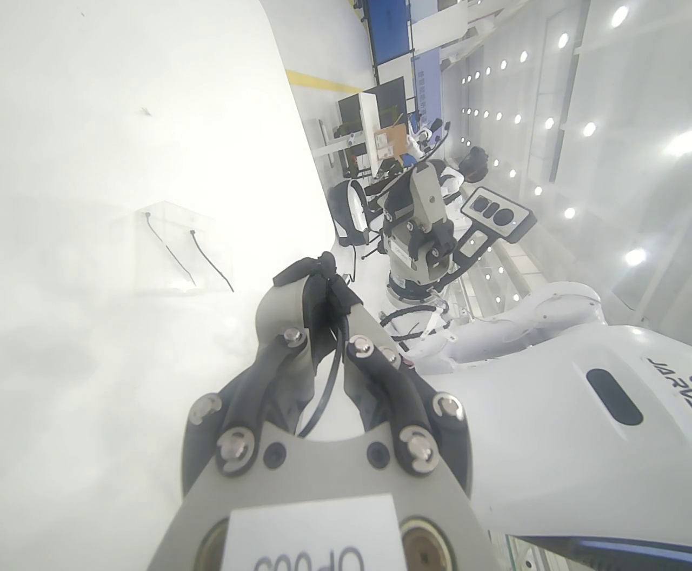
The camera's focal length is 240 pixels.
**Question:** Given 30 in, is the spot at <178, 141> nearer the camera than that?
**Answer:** yes

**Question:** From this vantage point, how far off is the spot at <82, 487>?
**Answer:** 7.8 in

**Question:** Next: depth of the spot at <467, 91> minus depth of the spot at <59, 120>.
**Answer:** 215.6 in

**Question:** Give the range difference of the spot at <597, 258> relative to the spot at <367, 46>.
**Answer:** -30.8 in

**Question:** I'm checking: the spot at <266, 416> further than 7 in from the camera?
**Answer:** no

